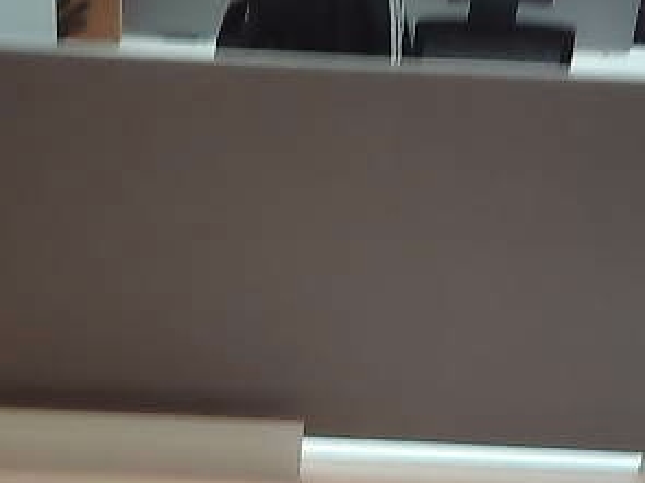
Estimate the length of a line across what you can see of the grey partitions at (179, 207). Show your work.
Physical size: about 28.8 cm
Endpoints: (171, 409), (186, 64)
Size in the image = sqrt((186 - 171)^2 + (409 - 64)^2) = 345 px
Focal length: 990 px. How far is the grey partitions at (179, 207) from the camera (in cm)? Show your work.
Depth = focal length * physical size / size in the image = 990 * 28.8 / 345 = 82.6 cm
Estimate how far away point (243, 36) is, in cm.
250.5
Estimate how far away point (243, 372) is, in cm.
84.0
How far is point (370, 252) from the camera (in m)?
0.795
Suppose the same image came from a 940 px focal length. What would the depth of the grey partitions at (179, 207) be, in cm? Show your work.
Depth = focal length * physical size / size in the image = 940 * 28.8 / 345 = 78.5 cm
